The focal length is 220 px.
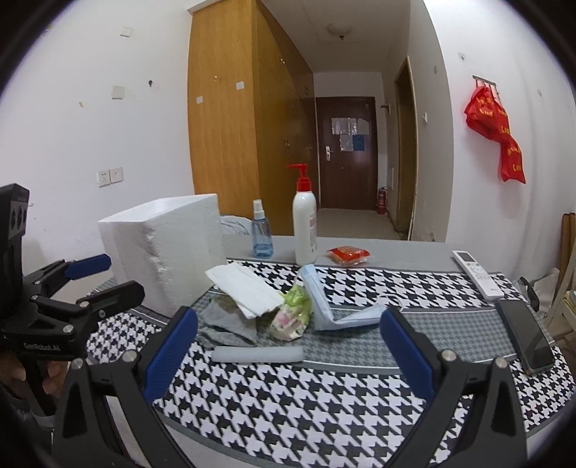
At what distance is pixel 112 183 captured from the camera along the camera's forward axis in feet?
3.005

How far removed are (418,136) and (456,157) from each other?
824 mm

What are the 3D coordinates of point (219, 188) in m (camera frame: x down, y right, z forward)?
(-0.432, -0.528, 1.589)

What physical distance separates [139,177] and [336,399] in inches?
57.85

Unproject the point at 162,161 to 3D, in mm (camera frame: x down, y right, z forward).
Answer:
(-573, -870, 1269)

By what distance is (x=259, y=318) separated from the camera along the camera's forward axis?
306mm

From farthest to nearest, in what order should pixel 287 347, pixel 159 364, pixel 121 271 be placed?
pixel 121 271, pixel 287 347, pixel 159 364

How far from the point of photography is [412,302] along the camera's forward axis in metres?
0.302

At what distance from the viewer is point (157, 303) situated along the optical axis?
0.301 meters

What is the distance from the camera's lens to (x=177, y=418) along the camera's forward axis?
149 millimetres

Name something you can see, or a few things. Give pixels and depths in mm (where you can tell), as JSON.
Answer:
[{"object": "white foam box", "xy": [165, 248], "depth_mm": 275}, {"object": "phone", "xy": [525, 336]}, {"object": "pale foam tube", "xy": [257, 354], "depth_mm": 231}, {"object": "white folded cloth", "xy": [244, 286], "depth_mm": 304}, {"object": "green-and-pink wrapped pack", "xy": [293, 315], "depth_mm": 270}, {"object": "grey sock", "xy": [225, 325], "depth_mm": 264}]

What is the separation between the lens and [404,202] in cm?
250.7

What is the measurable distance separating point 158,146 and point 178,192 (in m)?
0.393

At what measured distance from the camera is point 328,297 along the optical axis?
0.341 meters

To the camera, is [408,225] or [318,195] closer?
[408,225]

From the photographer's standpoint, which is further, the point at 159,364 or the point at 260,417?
the point at 260,417

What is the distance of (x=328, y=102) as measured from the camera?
10.547ft

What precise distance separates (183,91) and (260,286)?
1769 mm
